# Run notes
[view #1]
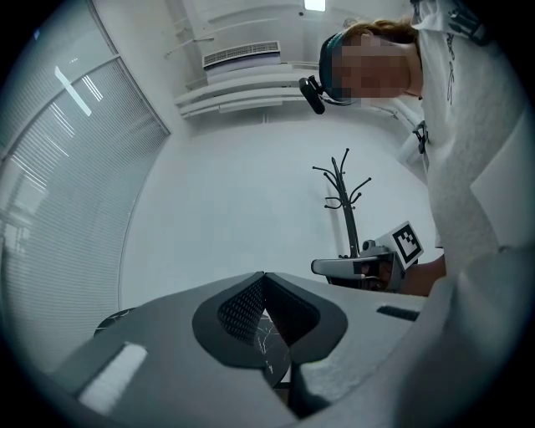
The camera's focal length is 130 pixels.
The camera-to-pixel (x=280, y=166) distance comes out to 113 centimetres.
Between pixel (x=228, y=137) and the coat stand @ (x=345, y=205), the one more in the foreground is the coat stand @ (x=345, y=205).
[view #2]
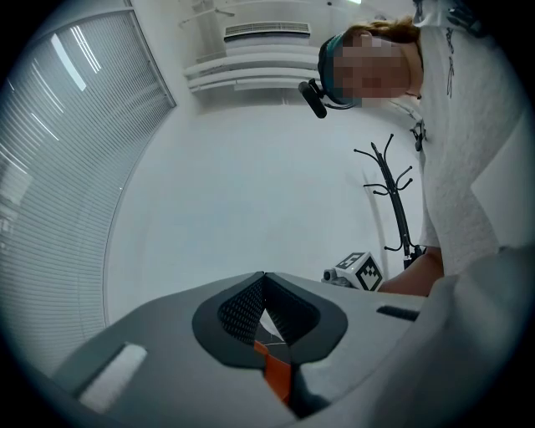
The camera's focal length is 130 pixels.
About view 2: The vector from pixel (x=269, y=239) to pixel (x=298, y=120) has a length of 119 centimetres.
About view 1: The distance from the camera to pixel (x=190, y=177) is 125 centimetres.
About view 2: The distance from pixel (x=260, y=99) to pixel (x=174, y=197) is 157 centimetres.
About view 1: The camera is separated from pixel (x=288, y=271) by 79 centimetres.
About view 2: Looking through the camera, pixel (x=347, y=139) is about 96 centimetres away.
